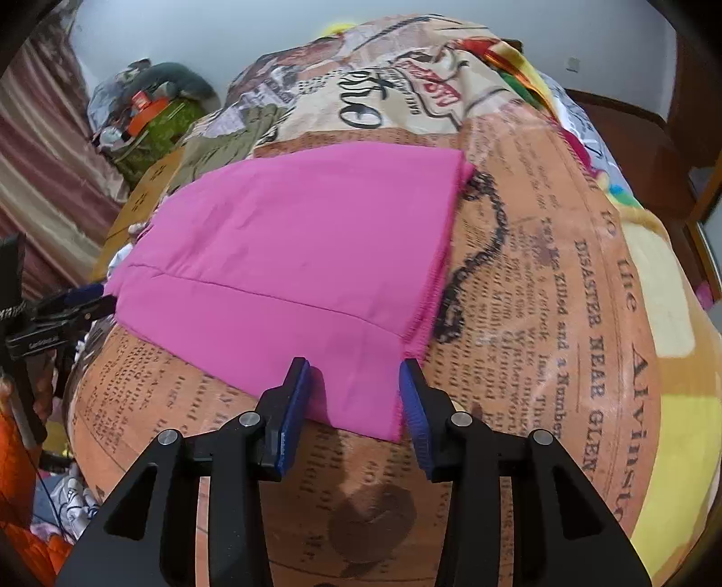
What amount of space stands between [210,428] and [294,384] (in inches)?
2.10

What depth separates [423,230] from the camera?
0.164 metres

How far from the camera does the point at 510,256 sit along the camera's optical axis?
0.183 m

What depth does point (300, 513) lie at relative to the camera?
86mm

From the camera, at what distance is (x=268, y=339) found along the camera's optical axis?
129mm

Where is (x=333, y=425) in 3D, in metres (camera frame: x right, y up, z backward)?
(-0.008, -0.052, -0.108)

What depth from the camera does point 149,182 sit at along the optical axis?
27.32 inches

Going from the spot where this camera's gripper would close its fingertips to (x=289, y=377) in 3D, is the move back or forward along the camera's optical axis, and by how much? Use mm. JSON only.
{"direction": "back", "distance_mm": 29}

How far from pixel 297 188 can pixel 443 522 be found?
232 millimetres

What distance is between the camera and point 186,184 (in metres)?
0.442

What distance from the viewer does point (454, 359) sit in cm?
15.2

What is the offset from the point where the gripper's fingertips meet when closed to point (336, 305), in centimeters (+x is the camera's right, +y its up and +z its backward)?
(-0.9, 3.4, -0.5)

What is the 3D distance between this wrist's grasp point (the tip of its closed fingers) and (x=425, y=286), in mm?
57

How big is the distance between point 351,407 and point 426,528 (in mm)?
71

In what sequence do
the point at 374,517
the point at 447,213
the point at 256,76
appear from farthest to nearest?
the point at 256,76 > the point at 447,213 > the point at 374,517

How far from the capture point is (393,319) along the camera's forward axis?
5.07 inches

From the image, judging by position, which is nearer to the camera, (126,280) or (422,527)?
(422,527)

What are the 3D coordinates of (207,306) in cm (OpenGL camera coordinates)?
(-8.4, -0.4, -14.5)

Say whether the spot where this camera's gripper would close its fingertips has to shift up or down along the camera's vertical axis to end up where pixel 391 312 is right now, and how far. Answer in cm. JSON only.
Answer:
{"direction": "up", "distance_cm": 3.1}

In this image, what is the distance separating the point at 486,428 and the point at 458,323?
97mm

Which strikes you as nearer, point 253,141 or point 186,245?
point 186,245

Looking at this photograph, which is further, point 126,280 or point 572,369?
point 126,280

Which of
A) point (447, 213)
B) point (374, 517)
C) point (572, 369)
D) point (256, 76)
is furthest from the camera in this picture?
point (256, 76)

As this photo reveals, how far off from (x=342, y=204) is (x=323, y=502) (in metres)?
0.174

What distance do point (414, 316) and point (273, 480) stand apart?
0.094 metres

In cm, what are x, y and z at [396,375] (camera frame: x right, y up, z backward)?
(1.9, -3.2, -11.6)

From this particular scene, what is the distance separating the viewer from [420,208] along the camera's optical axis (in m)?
0.176
